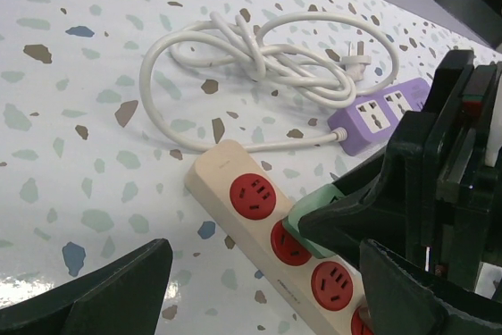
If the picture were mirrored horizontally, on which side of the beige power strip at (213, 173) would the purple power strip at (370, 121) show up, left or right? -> left
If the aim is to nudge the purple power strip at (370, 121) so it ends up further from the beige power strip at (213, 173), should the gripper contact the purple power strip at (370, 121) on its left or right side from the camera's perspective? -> left
